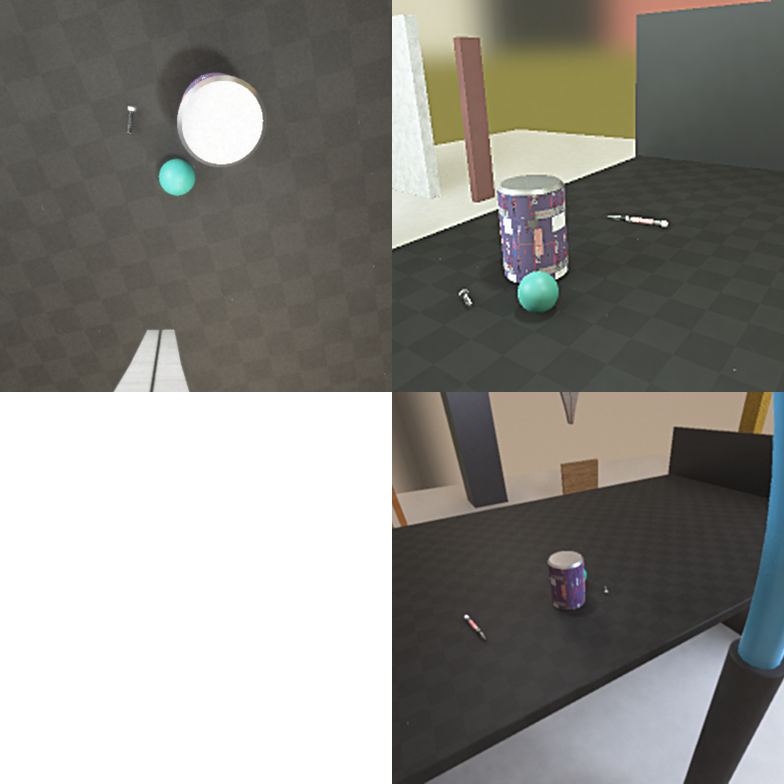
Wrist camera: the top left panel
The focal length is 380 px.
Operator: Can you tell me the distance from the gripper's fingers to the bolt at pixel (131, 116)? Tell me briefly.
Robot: The separation between the fingertips and the bolt at pixel (131, 116) measures 13.7 in.
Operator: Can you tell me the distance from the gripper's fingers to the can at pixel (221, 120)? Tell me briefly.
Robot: The separation between the fingertips and the can at pixel (221, 120) measures 9.5 in.
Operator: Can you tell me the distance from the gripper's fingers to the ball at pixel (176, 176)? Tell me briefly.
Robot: The separation between the fingertips and the ball at pixel (176, 176) measures 12.3 in.
